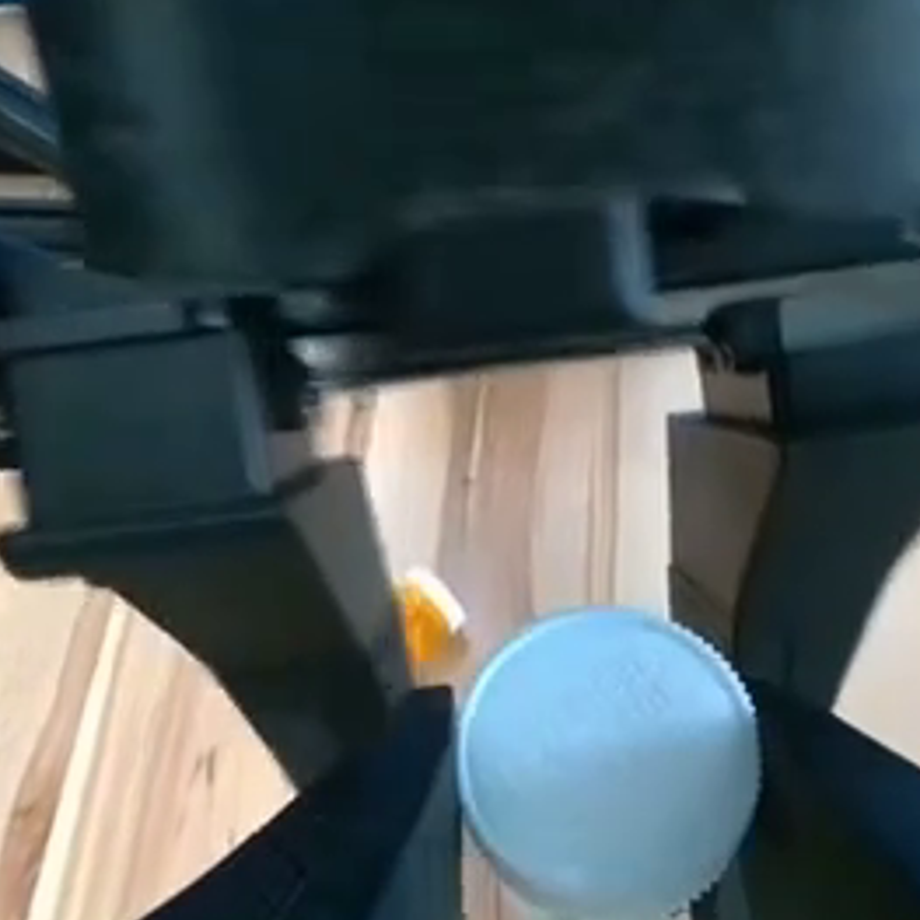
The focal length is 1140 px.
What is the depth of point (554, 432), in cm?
45.2
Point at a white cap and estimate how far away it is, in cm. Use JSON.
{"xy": [610, 760], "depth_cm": 9.6}
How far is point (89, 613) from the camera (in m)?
0.423
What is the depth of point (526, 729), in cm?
9.7
